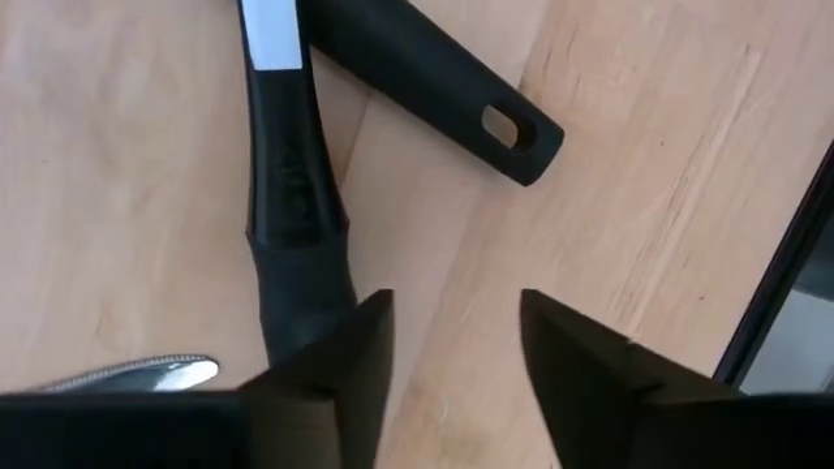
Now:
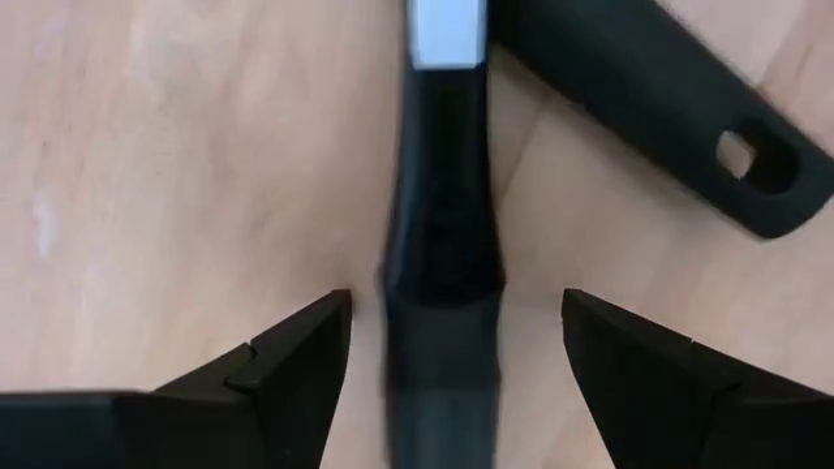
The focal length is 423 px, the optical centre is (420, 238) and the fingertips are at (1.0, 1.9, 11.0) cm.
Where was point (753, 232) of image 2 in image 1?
[516, 181]
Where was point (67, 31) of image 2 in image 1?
out of view
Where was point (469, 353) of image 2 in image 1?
[321, 284]
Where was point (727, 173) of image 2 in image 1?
[492, 138]
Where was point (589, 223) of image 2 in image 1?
[413, 185]
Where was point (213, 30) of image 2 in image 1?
[86, 39]
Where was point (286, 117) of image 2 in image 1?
[157, 111]
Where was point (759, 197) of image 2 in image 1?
[514, 153]
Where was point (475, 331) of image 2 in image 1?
[323, 266]
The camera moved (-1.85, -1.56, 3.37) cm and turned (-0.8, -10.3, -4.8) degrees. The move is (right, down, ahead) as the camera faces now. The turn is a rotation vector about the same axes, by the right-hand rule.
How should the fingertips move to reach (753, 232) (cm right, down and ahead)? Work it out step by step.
Same point in image 1: (516, 181)
Lens distortion: small
With the camera's turn undone = (516, 181) rotated by (0.8, 10.3, 4.8) degrees = (606, 183)
Shift in x = 606 - 753 = -147 px
Pixels from centre = 606 - 420 = 186 px
Depth = (focal length · move right - pixels from centre · move ahead) / shift = (423 · (-1.85) - 186 · 3.37) / (-147) = (-782.55 - 626.82) / (-147) = -1409.37 / (-147) = 9.6 cm
Right of the camera ≈ 7.7 cm
Down from the camera ≈ -0.1 cm
Offset = (right, down, depth) - fingertips = (7.7, -0.1, 9.6) - (1.0, 1.9, 11.0) = (6.7, -2.0, -1.4) cm
Between the fingers? no
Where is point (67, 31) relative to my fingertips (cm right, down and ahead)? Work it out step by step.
Same point in image 1: out of view, so can't triangulate
Estimated depth ≈ 9.2 cm
Right of the camera = (x - centre x) · depth / focal length = (67 - 420) · 9.2 / 423 = -7.7 cm
Down from the camera = (y - centre y) · depth / focal length = (31 - 238) · 9.2 / 423 = -4.5 cm
Offset = (right, down, depth) - fingertips = (-7.7, -4.5, 9.2) - (1.0, 1.9, 11.0) = (-8.7, -6.4, -1.8) cm
Between the fingers? no
